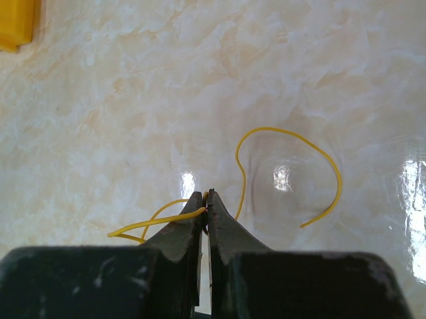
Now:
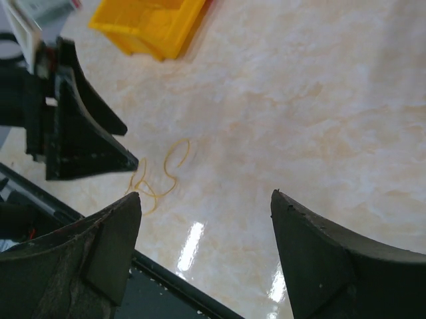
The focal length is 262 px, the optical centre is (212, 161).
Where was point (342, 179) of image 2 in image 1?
[260, 91]
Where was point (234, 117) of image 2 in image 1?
[115, 73]
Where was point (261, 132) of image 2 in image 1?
[150, 77]
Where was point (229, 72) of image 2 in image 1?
[92, 21]
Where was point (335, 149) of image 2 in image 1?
[239, 57]
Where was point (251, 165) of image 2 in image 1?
[152, 123]
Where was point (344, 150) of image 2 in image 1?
[250, 53]
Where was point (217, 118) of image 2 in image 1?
[98, 84]
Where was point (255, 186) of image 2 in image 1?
[166, 146]
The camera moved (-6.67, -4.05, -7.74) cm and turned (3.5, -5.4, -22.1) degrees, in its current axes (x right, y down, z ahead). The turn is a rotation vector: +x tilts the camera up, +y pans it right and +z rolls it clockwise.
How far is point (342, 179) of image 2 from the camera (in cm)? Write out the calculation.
Match in image 1: (260, 91)
Lens distortion: small
Corrected for the turn = (260, 91) rotated by (-3.5, 5.4, 22.1) degrees = (305, 134)
Disparity in y = 134 - 179 = -45 px
Pixels from centre = 134 - 161 = -27 px
Depth = (focal length * move down - pixels from centre * move ahead) / disparity = (262 * (-4.05) - (-27) * (-7.74)) / (-45) = (-1061.1 - 208.98) / (-45) = -1270.08 / (-45) = 28.2 cm
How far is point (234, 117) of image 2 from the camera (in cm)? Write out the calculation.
Match in image 1: (115, 73)
Lens distortion: small
Corrected for the turn = (115, 73) rotated by (-3.5, 5.4, 22.1) degrees = (178, 68)
Disparity in x = 178 - 234 = -56 px
Pixels from centre = 178 - 212 = -34 px
Depth = (focal length * move right - pixels from centre * move ahead) / disparity = (262 * (-6.67) - (-34) * (-7.74)) / (-56) = (-1747.54 - 263.16) / (-56) = -2010.7 / (-56) = 35.9 cm
